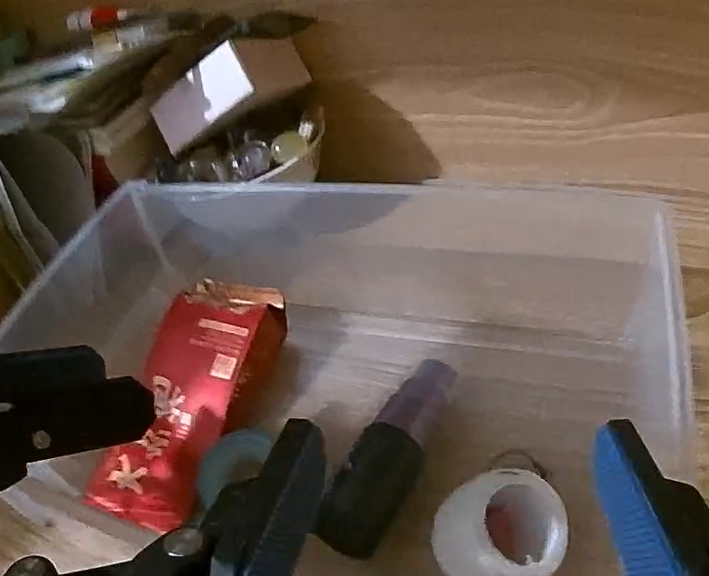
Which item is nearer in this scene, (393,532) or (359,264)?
(393,532)

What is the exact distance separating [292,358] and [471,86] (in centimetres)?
18.6

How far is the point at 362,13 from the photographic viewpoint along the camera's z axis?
30.5 centimetres

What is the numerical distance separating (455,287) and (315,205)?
7.1cm

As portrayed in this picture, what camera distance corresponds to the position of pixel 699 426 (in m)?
0.19

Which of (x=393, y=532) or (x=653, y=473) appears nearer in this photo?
(x=653, y=473)

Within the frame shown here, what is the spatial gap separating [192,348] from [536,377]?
154 millimetres

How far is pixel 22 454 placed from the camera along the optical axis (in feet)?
0.39

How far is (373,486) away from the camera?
18.1 cm

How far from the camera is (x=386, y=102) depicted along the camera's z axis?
1.113 feet

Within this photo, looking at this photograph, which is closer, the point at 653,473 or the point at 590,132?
the point at 653,473

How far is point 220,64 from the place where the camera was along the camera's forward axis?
0.28m

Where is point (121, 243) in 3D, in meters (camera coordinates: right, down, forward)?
(-0.121, -0.023, 0.271)

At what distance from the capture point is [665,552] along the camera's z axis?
0.220 feet

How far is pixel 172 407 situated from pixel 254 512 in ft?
0.56

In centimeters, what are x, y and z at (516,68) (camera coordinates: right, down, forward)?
(8.9, -12.7, 29.4)

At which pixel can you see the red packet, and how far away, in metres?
(194, 409), 0.236 metres

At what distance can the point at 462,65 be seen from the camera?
305 millimetres

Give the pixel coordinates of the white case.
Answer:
(500,532)
